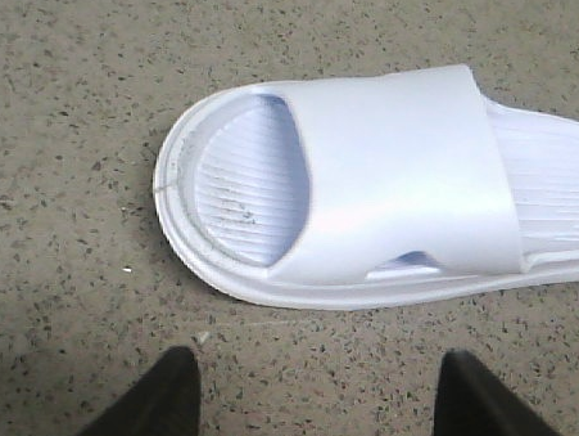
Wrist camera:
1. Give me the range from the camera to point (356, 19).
33 cm
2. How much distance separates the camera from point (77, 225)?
23 cm
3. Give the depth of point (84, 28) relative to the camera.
27 cm
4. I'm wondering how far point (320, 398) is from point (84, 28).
18 cm
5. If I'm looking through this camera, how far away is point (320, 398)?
23 cm
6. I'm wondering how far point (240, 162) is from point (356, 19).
13 cm
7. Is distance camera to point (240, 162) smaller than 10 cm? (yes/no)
no
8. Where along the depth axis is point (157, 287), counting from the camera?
23 cm
